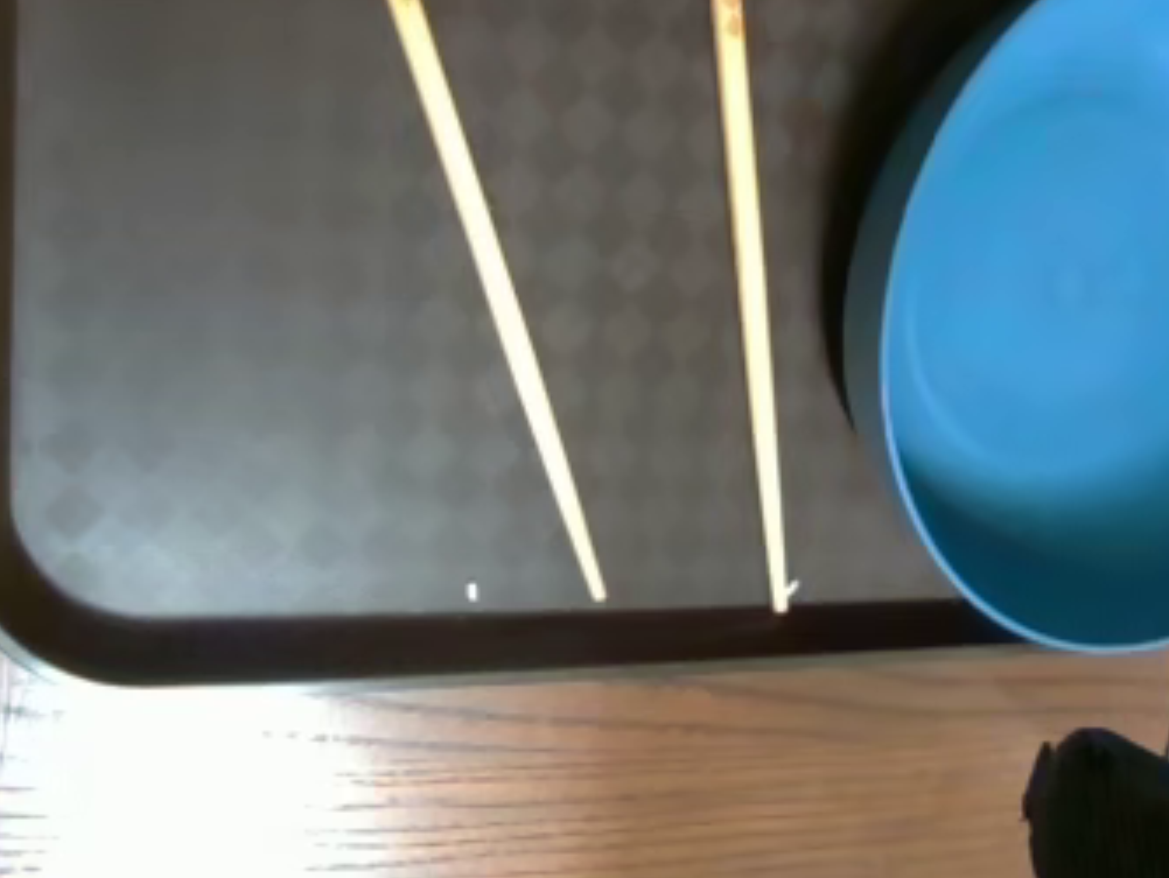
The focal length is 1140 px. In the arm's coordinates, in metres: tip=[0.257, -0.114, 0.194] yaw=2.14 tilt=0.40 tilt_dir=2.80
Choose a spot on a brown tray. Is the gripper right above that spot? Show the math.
Brown tray: pixel (243, 473)
Where the gripper would land: (233, 364)
Gap right in the picture ≈ 0.002 m
Gap up in the picture ≈ -0.029 m
Picture right, in the arm's axes = (cos(yaw), sin(yaw)) = (cos(2.14), sin(2.14)) = (-0.539, 0.842)
Picture up, in the arm's axes = (-sin(yaw), cos(yaw)) = (-0.842, -0.539)
Move = gap right * picture right + gap up * picture up = 0.002 * (-0.539, 0.842) + (-0.029) * (-0.842, -0.539) = (0.023, 0.017) m
New position = tip + move = (0.257, -0.114) + (0.023, 0.017) = (0.280, -0.097) m
Length of the move = sqrt(0.023^2 + 0.017^2) = 0.029 m
Lined up (within 0.02 m)? 0.029 >= 0.02, so no
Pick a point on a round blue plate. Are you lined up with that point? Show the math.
Round blue plate: pixel (1167, 306)
Where the gripper would land: (233, 364)
Gap right in the picture ≈ 0.292 m
Gap up in the picture ≈ 0.008 m
Picture right, in the arm's axes = (cos(yaw), sin(yaw)) = (cos(2.14), sin(2.14)) = (-0.539, 0.842)
Picture up, in the arm's axes = (-sin(yaw), cos(yaw)) = (-0.842, -0.539)
Move = gap right * picture right + gap up * picture up = 0.292 * (-0.539, 0.842) + 0.008 * (-0.842, -0.539) = (-0.164, 0.242) m
New position = tip + move = (0.257, -0.114) + (-0.164, 0.242) = (0.093, 0.128) m
Length of the move = sqrt((-0.164)^2 + 0.242^2) = 0.292 m
Lined up (within 0.02 m)? 0.292 >= 0.02, so no
